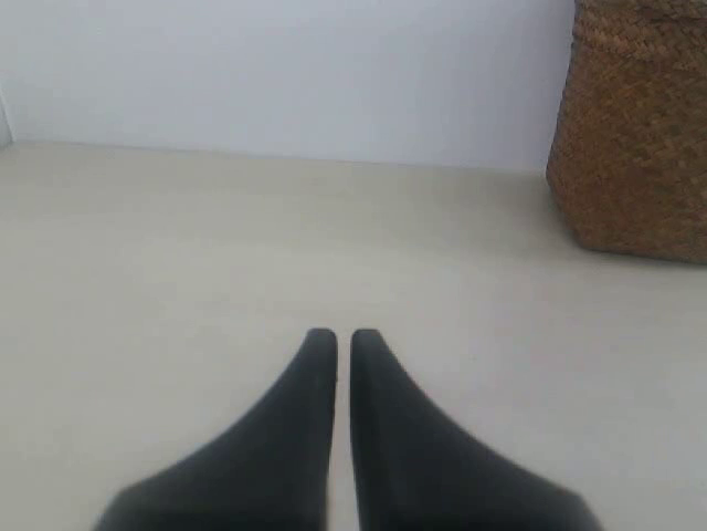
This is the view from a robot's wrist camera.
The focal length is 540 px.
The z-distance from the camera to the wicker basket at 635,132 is 45 cm.
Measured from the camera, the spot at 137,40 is 64 cm away.
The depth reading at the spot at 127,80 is 67 cm.
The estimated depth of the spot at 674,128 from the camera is 43 cm.
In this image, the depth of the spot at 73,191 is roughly 59 cm.
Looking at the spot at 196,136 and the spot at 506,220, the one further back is the spot at 196,136.
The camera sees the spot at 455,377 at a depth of 38 cm.
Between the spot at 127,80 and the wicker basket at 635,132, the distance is 56 cm.
